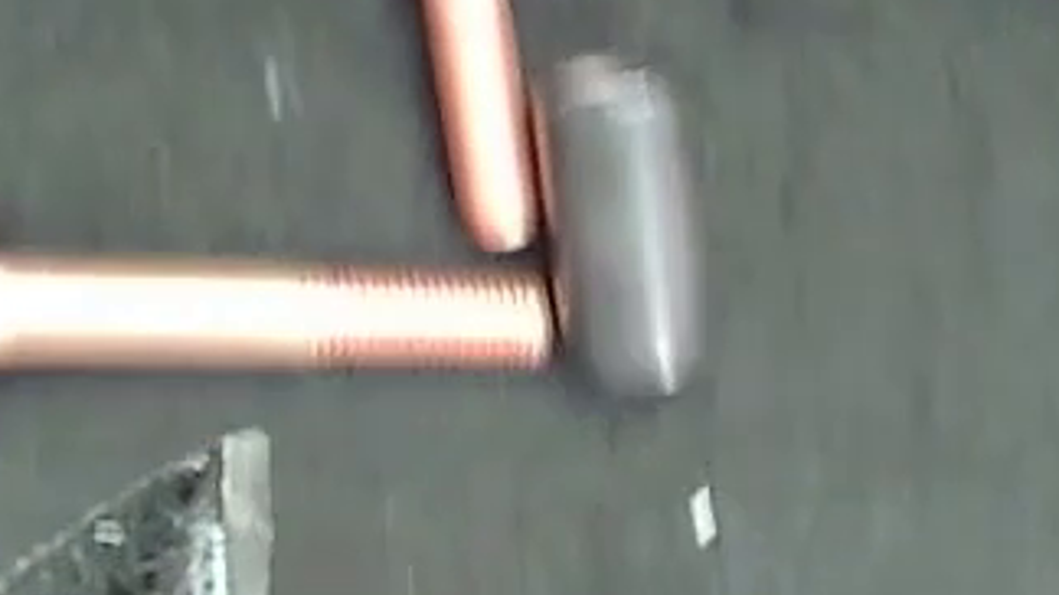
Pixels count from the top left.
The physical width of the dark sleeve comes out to 1.4 cm.
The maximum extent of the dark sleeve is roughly 3.5 cm.
